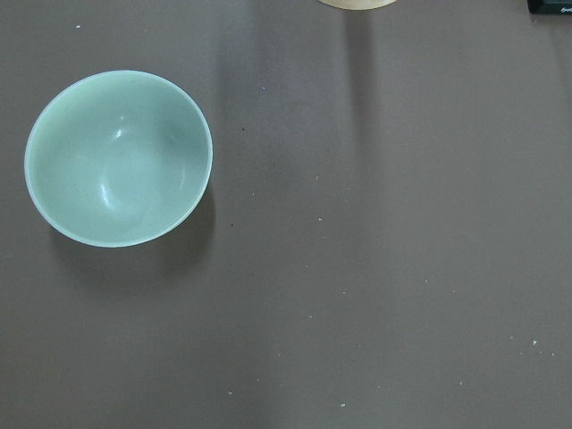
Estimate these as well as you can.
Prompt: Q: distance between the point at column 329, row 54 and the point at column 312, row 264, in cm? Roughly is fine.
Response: 20 cm

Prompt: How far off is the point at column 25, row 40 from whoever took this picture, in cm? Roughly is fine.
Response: 38 cm

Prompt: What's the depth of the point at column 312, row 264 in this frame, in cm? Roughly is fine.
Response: 35 cm

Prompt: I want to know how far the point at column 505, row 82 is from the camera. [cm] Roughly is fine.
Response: 39 cm

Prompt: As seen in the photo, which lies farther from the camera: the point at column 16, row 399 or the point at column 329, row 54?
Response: the point at column 329, row 54

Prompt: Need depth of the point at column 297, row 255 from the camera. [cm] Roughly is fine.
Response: 35 cm

